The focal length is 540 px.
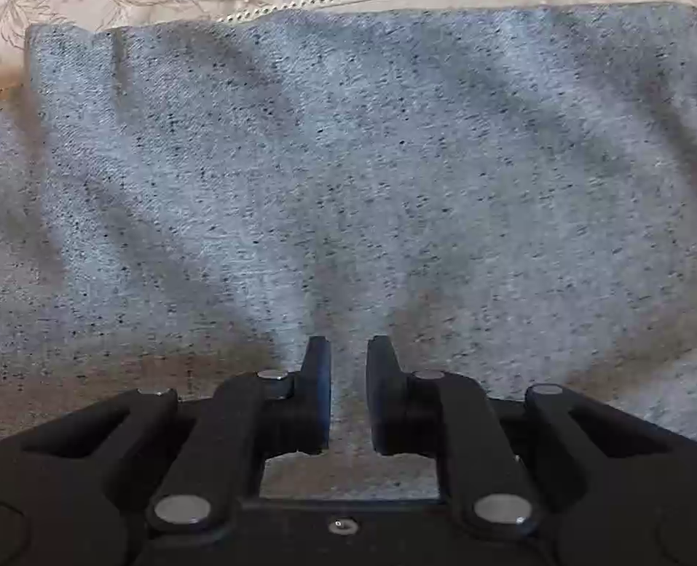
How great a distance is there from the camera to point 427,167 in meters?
0.194

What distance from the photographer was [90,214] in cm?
19.8

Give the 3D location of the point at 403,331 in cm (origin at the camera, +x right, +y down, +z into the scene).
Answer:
(1.9, 1.7, 18.2)

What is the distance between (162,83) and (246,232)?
0.075 m

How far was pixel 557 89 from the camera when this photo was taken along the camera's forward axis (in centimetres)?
19.8

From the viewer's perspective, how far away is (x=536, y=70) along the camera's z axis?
7.83 inches

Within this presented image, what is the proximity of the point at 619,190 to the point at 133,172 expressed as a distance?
0.191m

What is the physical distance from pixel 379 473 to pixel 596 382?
0.266 ft

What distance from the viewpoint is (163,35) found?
0.660 ft

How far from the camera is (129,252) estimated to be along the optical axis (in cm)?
19.5

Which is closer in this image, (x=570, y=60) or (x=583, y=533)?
(x=583, y=533)

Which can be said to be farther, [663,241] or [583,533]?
[663,241]

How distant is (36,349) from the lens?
19.0 cm

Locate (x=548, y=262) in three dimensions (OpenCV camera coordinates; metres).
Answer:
(0.071, -0.006, 0.184)

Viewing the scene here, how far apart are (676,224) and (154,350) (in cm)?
20.5

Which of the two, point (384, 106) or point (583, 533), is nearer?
point (583, 533)

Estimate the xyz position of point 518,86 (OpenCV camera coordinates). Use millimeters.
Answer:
(69, -77, 199)

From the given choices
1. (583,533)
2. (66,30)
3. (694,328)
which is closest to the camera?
(583,533)

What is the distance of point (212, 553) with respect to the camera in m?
0.056

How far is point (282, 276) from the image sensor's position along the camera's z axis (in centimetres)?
19.0

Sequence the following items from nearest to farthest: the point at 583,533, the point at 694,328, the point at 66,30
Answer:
the point at 583,533 → the point at 694,328 → the point at 66,30

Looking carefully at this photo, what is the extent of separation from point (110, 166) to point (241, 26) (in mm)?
78
